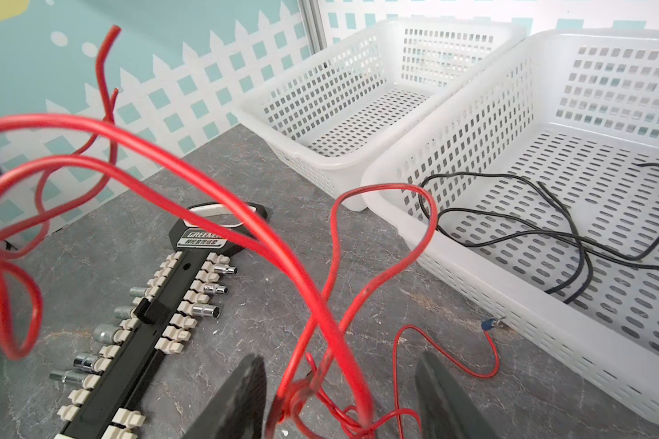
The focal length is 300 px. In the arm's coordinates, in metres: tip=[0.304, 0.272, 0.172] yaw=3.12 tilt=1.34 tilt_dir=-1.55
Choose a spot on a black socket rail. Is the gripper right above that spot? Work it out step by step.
Black socket rail: pixel (144, 318)
Going straight down, the gripper lands at: (337, 374)
Gap right in the image ≈ -0.229 m
Gap up in the image ≈ 0.125 m
Image right, in the arm's axes = (cos(yaw), sin(yaw)) = (cos(3.12), sin(3.12)) = (-1.000, 0.022)
Image up, in the arm's axes = (-sin(yaw), cos(yaw)) = (-0.022, -1.000)
Move = gap right · image right + gap up · image up = -0.229 · (-1.000, 0.022) + 0.125 · (-0.022, -1.000) = (0.226, -0.130) m
Goal = tip + move = (0.304, 0.272) + (0.226, -0.130) = (0.530, 0.142) m
Distance to move = √(0.226² + (-0.130)²) = 0.261 m
Lined up (within 0.02 m)? 0.261 ≥ 0.02, so no
